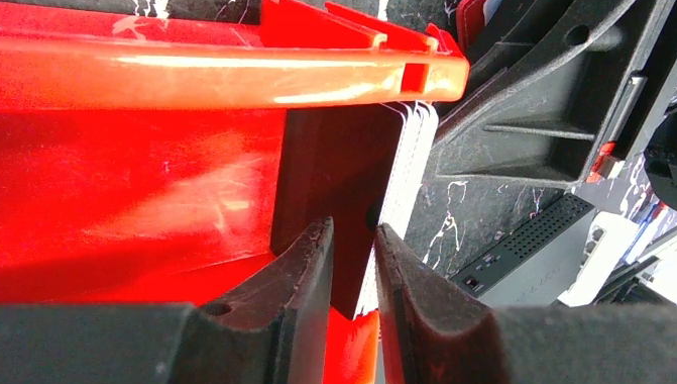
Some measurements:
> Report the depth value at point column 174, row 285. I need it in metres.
Seen from the camera, point column 174, row 285 lies at a depth of 0.177 meters.
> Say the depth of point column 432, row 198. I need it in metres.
Point column 432, row 198 lies at roughly 0.259 meters from the camera.
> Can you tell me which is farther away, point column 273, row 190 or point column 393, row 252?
Between point column 273, row 190 and point column 393, row 252, the more distant from the lens is point column 273, row 190.
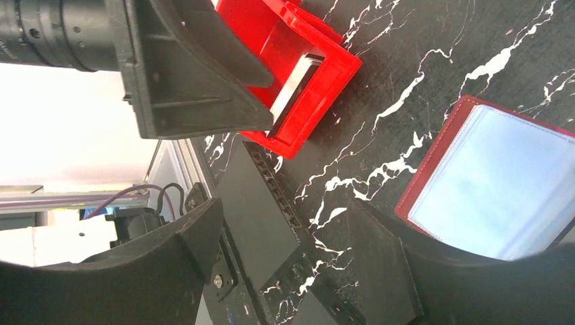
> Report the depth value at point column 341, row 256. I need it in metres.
Seen from the camera, point column 341, row 256 lies at a depth of 0.288 meters.
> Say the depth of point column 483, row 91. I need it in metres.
Point column 483, row 91 lies at roughly 0.201 meters from the camera.
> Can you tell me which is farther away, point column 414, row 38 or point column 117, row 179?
Between point column 414, row 38 and point column 117, row 179, the more distant from the lens is point column 117, row 179.
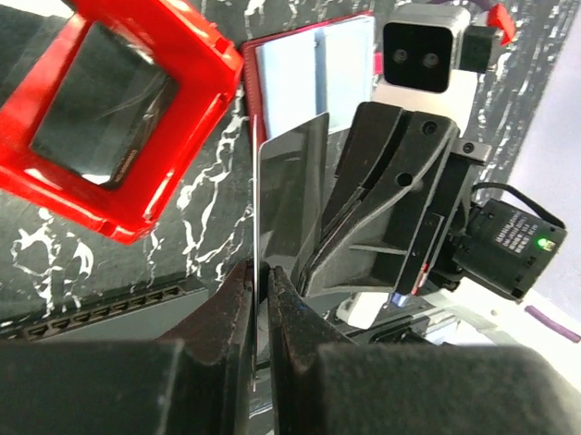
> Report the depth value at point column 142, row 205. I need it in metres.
Seen from the camera, point column 142, row 205 lies at a depth of 0.253 meters.
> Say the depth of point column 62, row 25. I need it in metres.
Point column 62, row 25 lies at roughly 0.220 meters from the camera.
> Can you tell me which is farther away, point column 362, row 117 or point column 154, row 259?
Between point column 362, row 117 and point column 154, row 259, the more distant from the lens is point column 154, row 259.
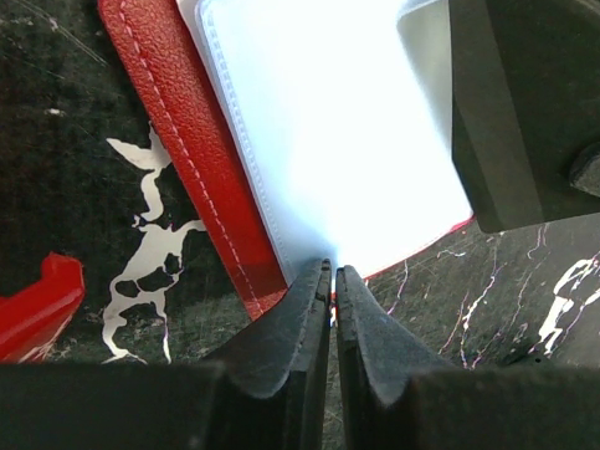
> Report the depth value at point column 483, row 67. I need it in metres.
Seen from the camera, point column 483, row 67 lies at a depth of 0.126 meters.
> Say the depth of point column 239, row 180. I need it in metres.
Point column 239, row 180 lies at roughly 0.123 meters from the camera.
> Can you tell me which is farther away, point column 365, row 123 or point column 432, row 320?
Between point column 365, row 123 and point column 432, row 320, the more distant from the lens is point column 432, row 320.
